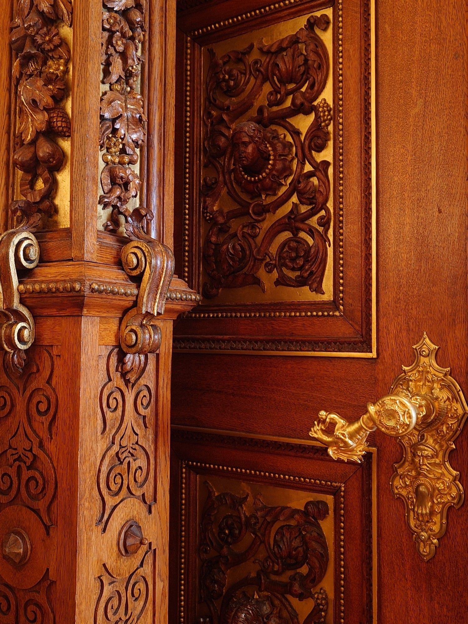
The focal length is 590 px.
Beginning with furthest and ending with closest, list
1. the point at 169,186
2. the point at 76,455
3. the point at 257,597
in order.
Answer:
the point at 257,597 > the point at 169,186 > the point at 76,455

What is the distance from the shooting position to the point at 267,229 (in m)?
1.00

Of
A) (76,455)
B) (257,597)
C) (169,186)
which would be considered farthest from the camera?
(257,597)

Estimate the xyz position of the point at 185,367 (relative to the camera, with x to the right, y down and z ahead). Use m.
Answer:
(-0.09, 0.10, 1.10)

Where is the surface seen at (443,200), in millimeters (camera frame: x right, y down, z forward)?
(286, -152, 812)

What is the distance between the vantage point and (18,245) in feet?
2.28

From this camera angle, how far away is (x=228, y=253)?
3.42 ft

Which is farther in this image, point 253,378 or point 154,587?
point 253,378

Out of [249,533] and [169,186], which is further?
[249,533]

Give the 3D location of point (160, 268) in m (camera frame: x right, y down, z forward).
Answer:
(-0.09, -0.05, 0.75)

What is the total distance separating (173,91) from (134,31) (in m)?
0.09

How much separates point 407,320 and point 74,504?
1.66 ft

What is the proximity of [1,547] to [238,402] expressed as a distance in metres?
0.43

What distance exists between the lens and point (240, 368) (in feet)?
3.37

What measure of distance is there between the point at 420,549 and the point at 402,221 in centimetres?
46

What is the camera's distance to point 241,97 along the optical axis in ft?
3.42

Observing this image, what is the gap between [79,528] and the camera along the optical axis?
681mm

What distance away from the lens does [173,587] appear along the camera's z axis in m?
1.08

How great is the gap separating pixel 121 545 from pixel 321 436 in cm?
29

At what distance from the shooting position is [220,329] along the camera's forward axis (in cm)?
104

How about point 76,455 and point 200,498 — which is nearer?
point 76,455

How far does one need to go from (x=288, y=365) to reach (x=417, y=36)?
52cm

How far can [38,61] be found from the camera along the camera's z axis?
762 millimetres
